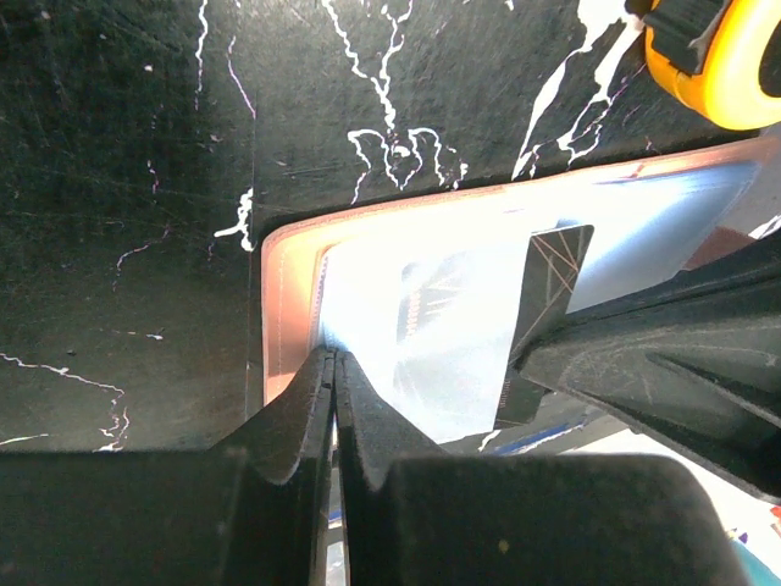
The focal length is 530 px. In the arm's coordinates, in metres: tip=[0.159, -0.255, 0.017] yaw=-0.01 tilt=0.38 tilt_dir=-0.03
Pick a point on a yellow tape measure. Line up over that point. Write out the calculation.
Yellow tape measure: pixel (749, 57)
Where the gripper would land: (325, 348)
Error right in the image ≈ 0.074 m
Error up in the image ≈ 0.083 m
Image right, in the arm's axes = (cos(yaw), sin(yaw)) = (cos(-0.01), sin(-0.01)) = (1.000, -0.010)
Image up, in the arm's axes = (-sin(yaw), cos(yaw)) = (0.010, 1.000)
Move = error right * image right + error up * image up = 0.074 * (1.000, -0.010) + 0.083 * (0.010, 1.000) = (0.075, 0.082) m
New position = tip + move = (0.159, -0.255) + (0.075, 0.082) = (0.234, -0.173) m
Distance to move = sqrt(0.075^2 + 0.082^2) = 0.111 m
Lined up before moving (within 0.02 m)? 0.111 >= 0.02, so no
